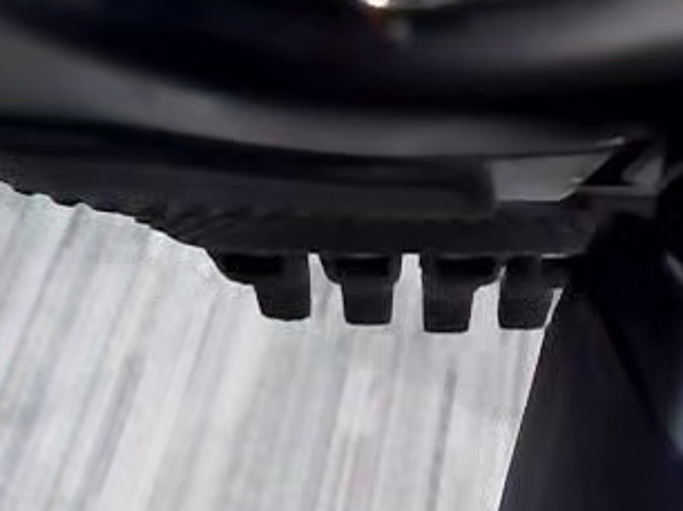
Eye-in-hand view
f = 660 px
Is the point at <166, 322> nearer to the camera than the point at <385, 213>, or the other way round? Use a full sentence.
Of the point at <385, 213> and the point at <166, 322>, the lower depth value goes to the point at <385, 213>.
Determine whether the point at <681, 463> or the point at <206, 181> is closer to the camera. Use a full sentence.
Of the point at <681, 463> and the point at <206, 181>, the lower depth value goes to the point at <681, 463>.
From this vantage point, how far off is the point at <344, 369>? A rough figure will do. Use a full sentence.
The estimated depth of the point at <344, 369> from the camera is 619 mm.
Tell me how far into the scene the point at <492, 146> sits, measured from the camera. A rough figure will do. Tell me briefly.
The camera depth at the point at <492, 146> is 55 mm.
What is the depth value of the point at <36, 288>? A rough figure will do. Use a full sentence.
The range from the camera to the point at <36, 288> is 607 mm.
